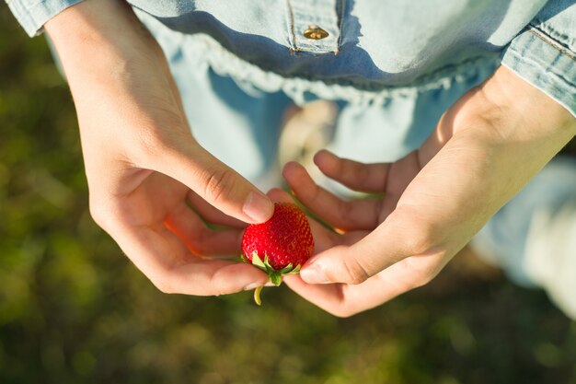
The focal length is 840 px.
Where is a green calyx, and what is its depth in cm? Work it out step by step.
Pixel: (270, 273)
Edges: (254, 290), (299, 265)
Size in pixels = √((299 - 254)² + (290 - 265)²) = 51 px
Physical size ≈ 2.2 cm
Distance = focal length × physical size / size in pixels = 840 × 2.2 / 51 = 36.2 cm
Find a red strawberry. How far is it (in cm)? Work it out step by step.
Pixel: (279, 243)
Edges: (254, 298), (299, 208)
Size in pixels = √((299 - 254)² + (298 - 208)²) = 101 px
Physical size ≈ 4.3 cm
Distance = focal length × physical size / size in pixels = 840 × 4.3 / 101 = 35.8 cm
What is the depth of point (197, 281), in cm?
36.4
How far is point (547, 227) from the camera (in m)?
0.49
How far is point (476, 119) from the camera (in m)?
0.34
